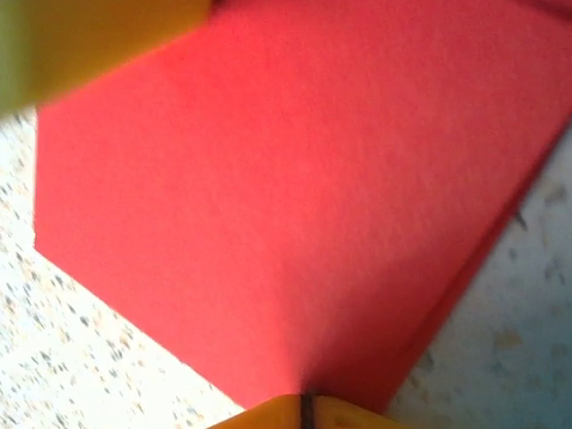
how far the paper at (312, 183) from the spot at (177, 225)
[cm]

3.3 centimetres

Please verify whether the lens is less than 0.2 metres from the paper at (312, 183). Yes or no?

Yes

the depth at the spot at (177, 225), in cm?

9.5 centimetres

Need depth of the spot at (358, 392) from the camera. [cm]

8.4 centimetres

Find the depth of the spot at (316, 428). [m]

0.073 metres

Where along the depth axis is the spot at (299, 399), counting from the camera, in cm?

8.4 centimetres

